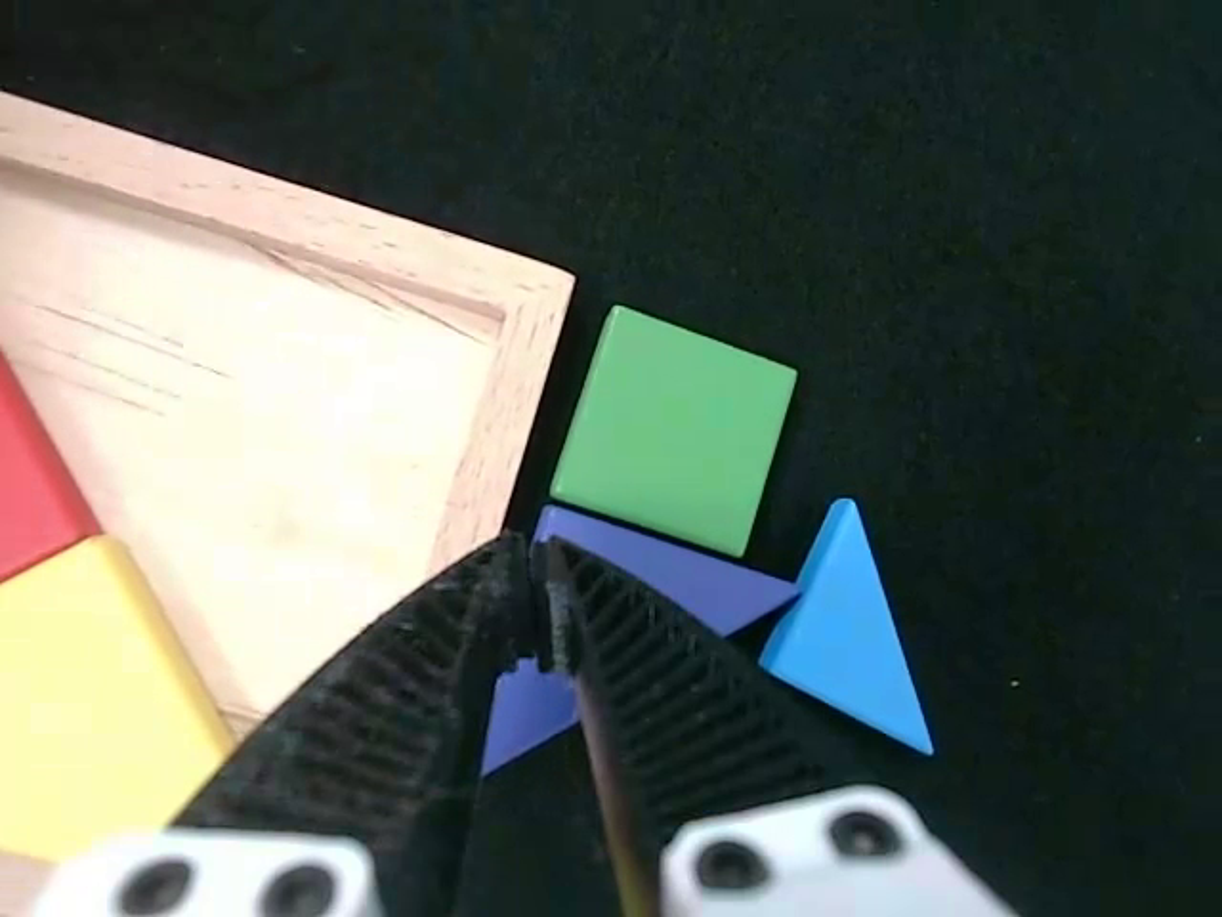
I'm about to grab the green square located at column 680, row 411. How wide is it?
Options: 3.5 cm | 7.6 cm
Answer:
3.5 cm
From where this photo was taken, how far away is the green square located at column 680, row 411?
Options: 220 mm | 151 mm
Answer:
151 mm
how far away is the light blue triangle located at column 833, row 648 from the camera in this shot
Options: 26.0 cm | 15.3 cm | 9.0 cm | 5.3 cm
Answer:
15.3 cm
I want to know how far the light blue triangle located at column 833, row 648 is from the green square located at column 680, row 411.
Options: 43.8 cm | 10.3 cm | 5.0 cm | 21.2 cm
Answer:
5.0 cm
